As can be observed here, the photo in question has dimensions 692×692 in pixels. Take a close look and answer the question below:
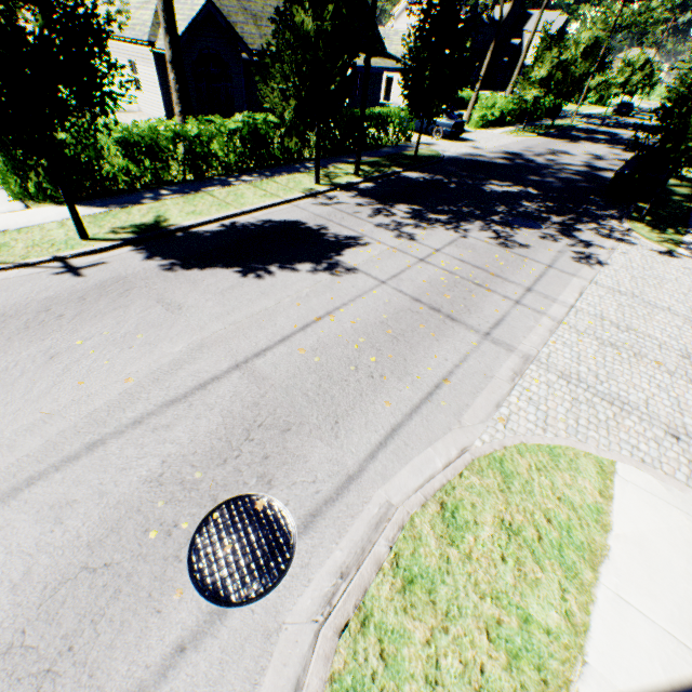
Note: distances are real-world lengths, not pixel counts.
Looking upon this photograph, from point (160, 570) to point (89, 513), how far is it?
3.74 ft

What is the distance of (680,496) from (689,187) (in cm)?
2247

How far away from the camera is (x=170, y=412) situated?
16.6 feet

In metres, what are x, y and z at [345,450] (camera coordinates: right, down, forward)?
(-0.01, 1.46, 4.86)

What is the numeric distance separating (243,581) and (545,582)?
10.6ft

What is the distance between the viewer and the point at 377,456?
189 inches

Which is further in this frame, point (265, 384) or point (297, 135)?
point (297, 135)

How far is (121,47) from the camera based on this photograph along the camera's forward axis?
63.5 ft

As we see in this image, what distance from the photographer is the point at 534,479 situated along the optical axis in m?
4.66

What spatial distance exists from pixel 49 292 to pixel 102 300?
1065 millimetres

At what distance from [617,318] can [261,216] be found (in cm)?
996

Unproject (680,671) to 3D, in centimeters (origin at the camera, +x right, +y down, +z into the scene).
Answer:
(317, 309, 328)

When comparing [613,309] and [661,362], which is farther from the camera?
[613,309]

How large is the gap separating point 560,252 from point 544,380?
6447mm

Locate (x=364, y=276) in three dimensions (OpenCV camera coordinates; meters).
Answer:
(0.47, -1.72, 8.53)

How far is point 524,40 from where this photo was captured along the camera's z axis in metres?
50.7

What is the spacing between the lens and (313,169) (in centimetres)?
1488

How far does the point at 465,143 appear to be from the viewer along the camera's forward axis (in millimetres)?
22641

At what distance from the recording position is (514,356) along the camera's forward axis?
21.9 feet

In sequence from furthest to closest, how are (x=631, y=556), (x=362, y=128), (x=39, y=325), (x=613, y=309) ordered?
(x=362, y=128) → (x=613, y=309) → (x=39, y=325) → (x=631, y=556)

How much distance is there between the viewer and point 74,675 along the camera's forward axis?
296cm

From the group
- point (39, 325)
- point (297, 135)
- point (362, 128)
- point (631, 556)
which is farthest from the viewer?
point (297, 135)

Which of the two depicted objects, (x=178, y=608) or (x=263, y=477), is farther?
(x=263, y=477)
